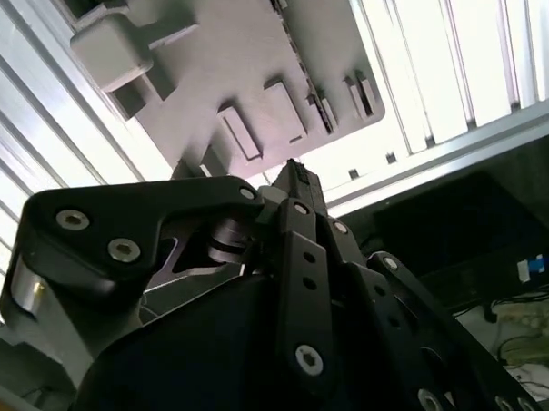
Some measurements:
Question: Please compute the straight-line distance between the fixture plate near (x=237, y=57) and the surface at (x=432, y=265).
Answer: 0.973 meters.

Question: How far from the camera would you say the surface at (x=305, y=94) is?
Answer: 0.319 meters.

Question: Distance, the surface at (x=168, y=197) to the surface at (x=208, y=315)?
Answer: 0.037 meters.

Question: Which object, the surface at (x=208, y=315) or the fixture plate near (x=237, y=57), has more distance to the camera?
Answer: The fixture plate near (x=237, y=57).

